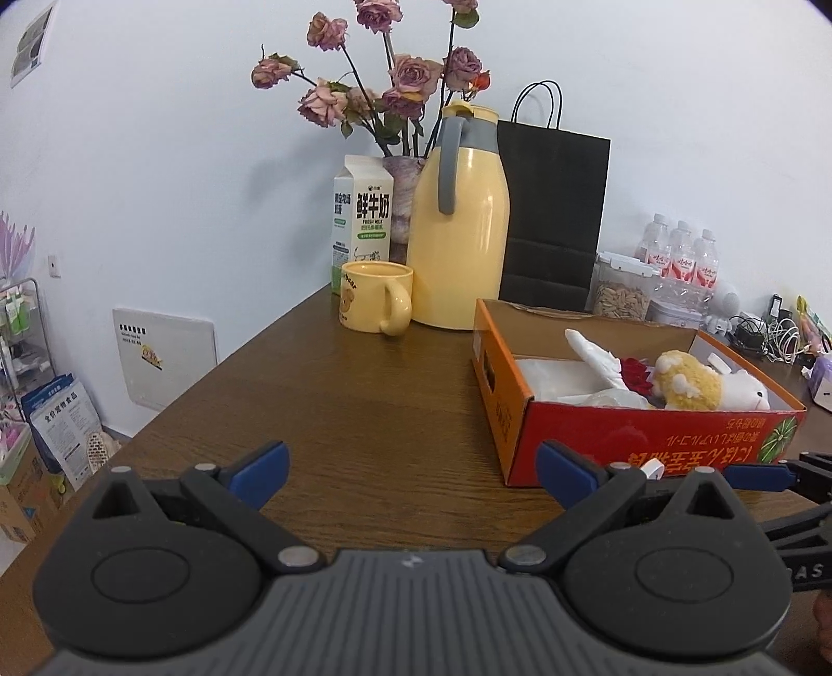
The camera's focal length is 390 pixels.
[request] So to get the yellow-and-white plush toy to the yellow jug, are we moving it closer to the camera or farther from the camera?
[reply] farther
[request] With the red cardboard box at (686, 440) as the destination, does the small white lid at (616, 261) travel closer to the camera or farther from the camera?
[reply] closer
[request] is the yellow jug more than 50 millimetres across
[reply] yes
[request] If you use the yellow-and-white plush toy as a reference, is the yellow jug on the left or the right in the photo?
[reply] left
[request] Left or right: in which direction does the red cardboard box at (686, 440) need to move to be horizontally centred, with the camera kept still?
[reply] left
